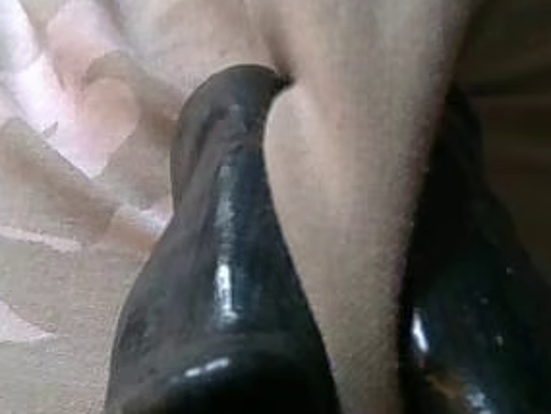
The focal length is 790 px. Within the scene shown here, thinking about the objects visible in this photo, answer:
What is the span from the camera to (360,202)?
60 mm

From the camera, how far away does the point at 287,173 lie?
0.207 feet

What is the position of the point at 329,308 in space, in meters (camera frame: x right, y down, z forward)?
(0.004, 0.007, 0.057)

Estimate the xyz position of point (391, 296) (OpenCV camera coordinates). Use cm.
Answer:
(0.8, 0.6, 5.7)

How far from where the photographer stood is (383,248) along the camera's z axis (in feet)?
0.192

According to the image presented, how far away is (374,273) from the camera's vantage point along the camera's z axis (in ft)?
0.189

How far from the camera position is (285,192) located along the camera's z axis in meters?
0.062

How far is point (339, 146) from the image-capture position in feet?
0.210

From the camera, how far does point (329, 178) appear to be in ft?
0.203

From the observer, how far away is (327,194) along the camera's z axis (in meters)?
0.061

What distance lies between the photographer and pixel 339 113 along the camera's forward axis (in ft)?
0.218
